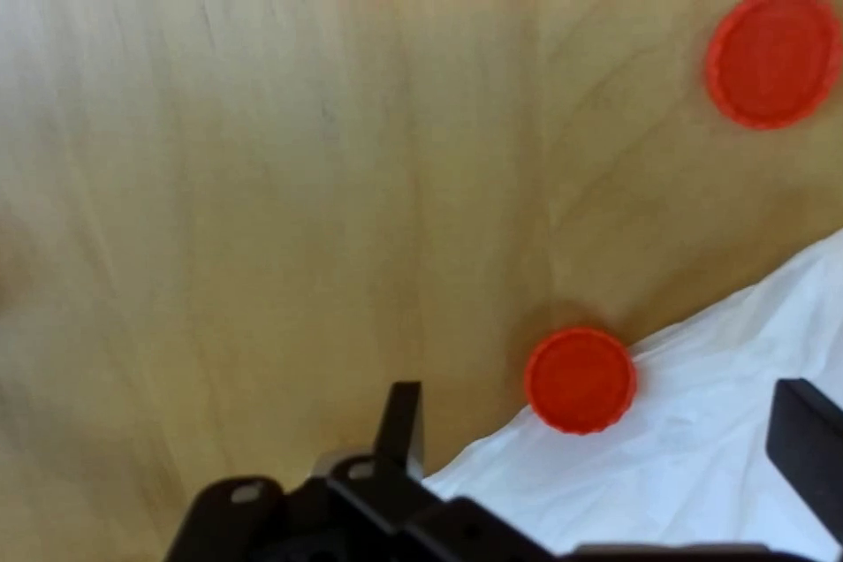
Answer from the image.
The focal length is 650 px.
- What's the z-distance of the red disc from the camera? [centimetres] Reply in plain English.
- The image puts the red disc at a depth of 18.7 cm.
- Before the grasp: does the red disc fit within a 6.3 cm grip aperture? True or false?
- True.
- Give the depth of the crumpled white napkin relative to the camera. [centimetres] Reply in plain English.
- The camera depth at the crumpled white napkin is 20.6 cm.
